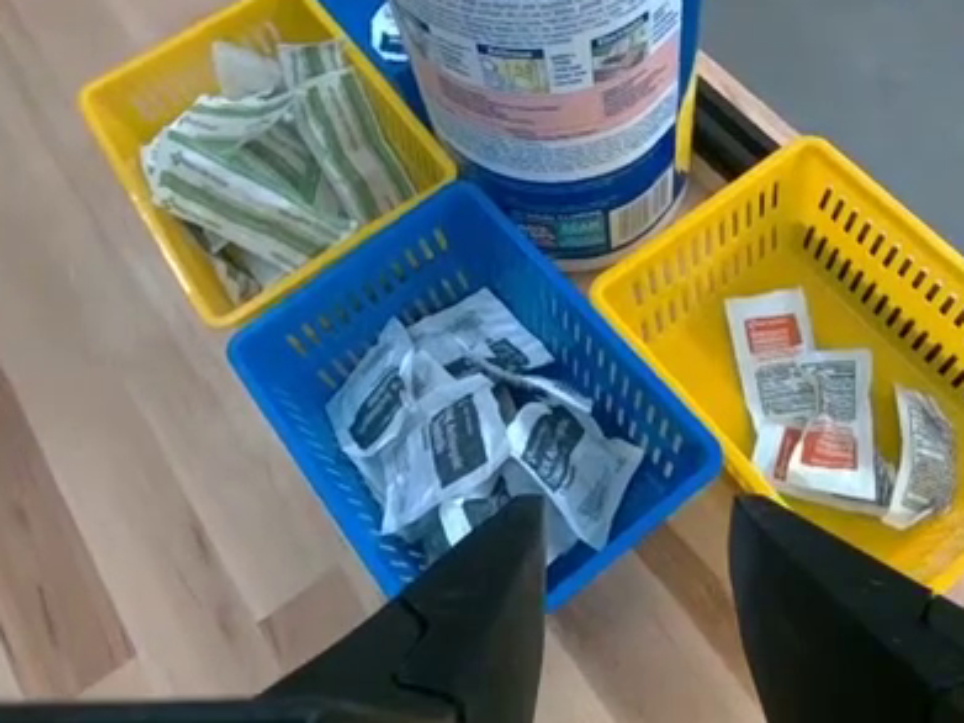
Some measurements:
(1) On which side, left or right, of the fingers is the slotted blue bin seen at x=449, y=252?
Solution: left
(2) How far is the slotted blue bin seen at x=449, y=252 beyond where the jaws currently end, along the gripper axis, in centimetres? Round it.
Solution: approximately 23 cm
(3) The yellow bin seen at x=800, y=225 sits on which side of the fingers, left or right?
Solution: right
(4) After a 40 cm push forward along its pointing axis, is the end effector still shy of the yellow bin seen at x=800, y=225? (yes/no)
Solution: no
